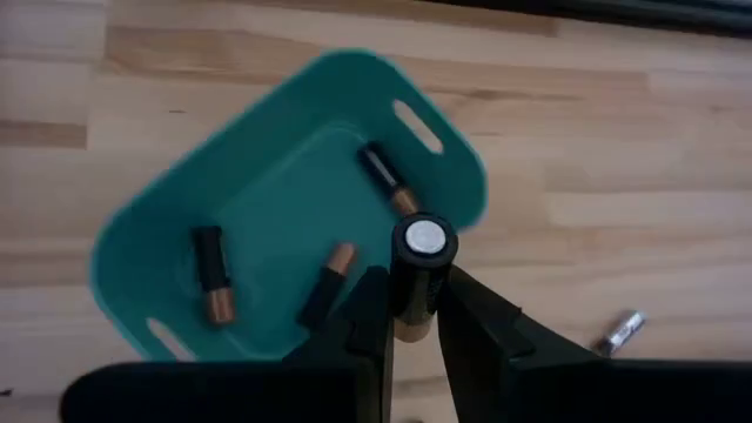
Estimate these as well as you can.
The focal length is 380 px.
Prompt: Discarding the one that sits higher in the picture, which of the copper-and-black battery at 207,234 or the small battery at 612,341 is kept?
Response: the small battery

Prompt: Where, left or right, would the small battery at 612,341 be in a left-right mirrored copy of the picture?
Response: left

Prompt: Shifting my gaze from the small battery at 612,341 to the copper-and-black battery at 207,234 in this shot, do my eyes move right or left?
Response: left

